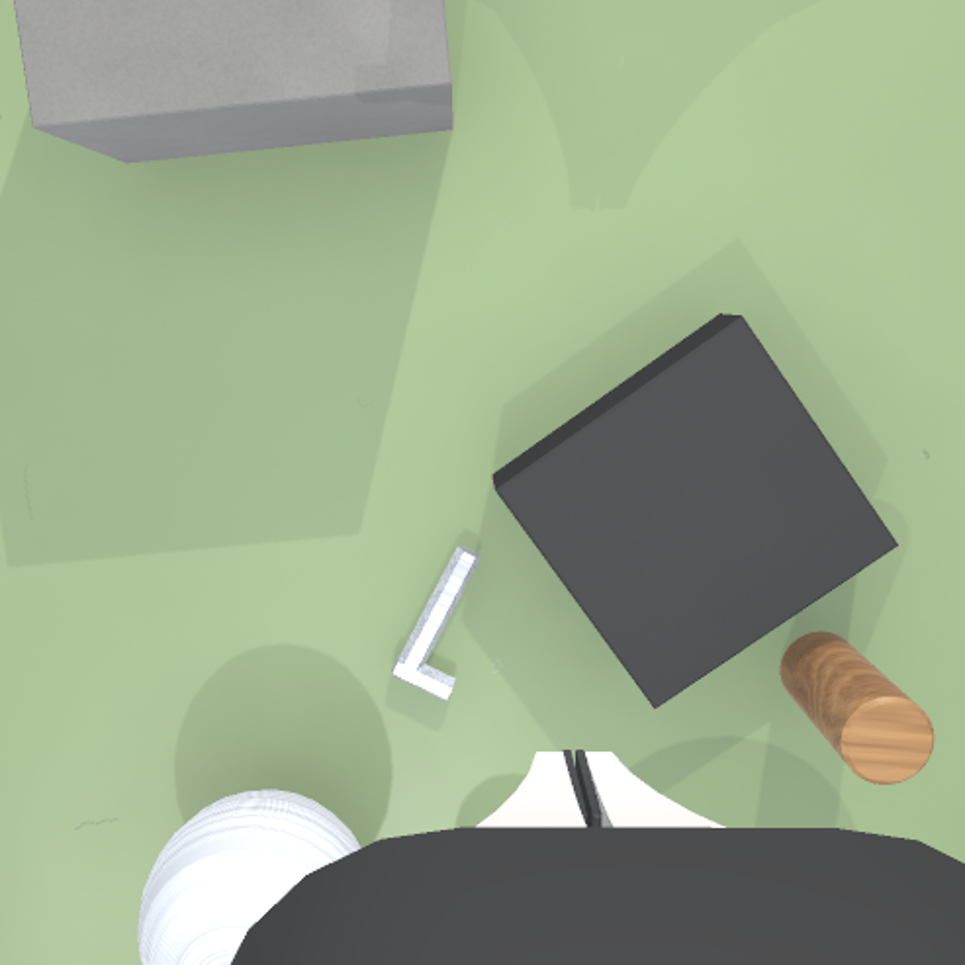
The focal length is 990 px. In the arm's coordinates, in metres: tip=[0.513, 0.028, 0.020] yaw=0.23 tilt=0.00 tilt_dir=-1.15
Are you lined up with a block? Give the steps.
Block: at (228, 6)
Going straight down, the gripper lands at: (525, 579)
Offset right in the picture: about -0.061 m
Offset up in the picture: about 0.129 m
Picture right, in the arm's axes = (cos(yaw), sin(yaw)) = (cos(0.23), sin(0.23)) = (0.974, 0.228)
Picture up, in the arm's axes = (-sin(yaw), cos(yaw)) = (-0.228, 0.974)
Move = offset right * picture right + offset up * picture up = -0.061 * (0.974, 0.228) + 0.129 * (-0.228, 0.974) = (-0.089, 0.112) m
Goal = tip + move = (0.513, 0.028) + (-0.089, 0.112) = (0.424, 0.140) m
Length of the move = sqrt((-0.089)^2 + 0.112^2) = 0.143 m
Lined up (within 0.02 m)? 0.143 >= 0.02, so no
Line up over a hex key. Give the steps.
Hex key: at (433, 627)
Going straight down, the gripper lands at: (525, 579)
Offset right in the picture: about -0.024 m
Offset up in the picture: about -0.011 m
Picture right, in the arm's axes = (cos(yaw), sin(yaw)) = (cos(0.23), sin(0.23)) = (0.974, 0.228)
Picture up, in the arm's axes = (-sin(yaw), cos(yaw)) = (-0.228, 0.974)
Move = offset right * picture right + offset up * picture up = -0.024 * (0.974, 0.228) + (-0.011) * (-0.228, 0.974) = (-0.021, -0.016) m
Goal = tip + move = (0.513, 0.028) + (-0.021, -0.016) = (0.492, 0.012) m
Length of the move = sqrt((-0.021)^2 + (-0.016)^2) = 0.026 m
Lined up already (within 0.02 m)? 0.026 >= 0.02, so no
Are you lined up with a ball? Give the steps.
Ball: at (231, 873)
Going straight down, the gripper lands at: (525, 579)
Offset right in the picture: about -0.068 m
Offset up in the picture: about -0.054 m
Picture right, in the arm's axes = (cos(yaw), sin(yaw)) = (cos(0.23), sin(0.23)) = (0.974, 0.228)
Picture up, in the arm's axes = (-sin(yaw), cos(yaw)) = (-0.228, 0.974)
Move = offset right * picture right + offset up * picture up = -0.068 * (0.974, 0.228) + (-0.054) * (-0.228, 0.974) = (-0.054, -0.068) m
Goal = tip + move = (0.513, 0.028) + (-0.054, -0.068) = (0.459, -0.040) m
Length of the move = sqrt((-0.054)^2 + (-0.068)^2) = 0.087 m
Lined up (within 0.02 m)? 0.087 >= 0.02, so no
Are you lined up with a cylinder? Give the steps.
Cylinder: at (858, 709)
Going straight down, the gripper lands at: (525, 579)
Offset right in the picture: about 0.071 m
Offset up in the picture: about -0.018 m
Picture right, in the arm's axes = (cos(yaw), sin(yaw)) = (cos(0.23), sin(0.23)) = (0.974, 0.228)
Picture up, in the arm's axes = (-sin(yaw), cos(yaw)) = (-0.228, 0.974)
Move = offset right * picture right + offset up * picture up = 0.071 * (0.974, 0.228) + (-0.018) * (-0.228, 0.974) = (0.073, -0.001) m
Goal = tip + move = (0.513, 0.028) + (0.073, -0.001) = (0.586, 0.027) m
Length of the move = sqrt(0.073^2 + (-0.001)^2) = 0.073 m
Lined up (within 0.02 m)? 0.073 >= 0.02, so no
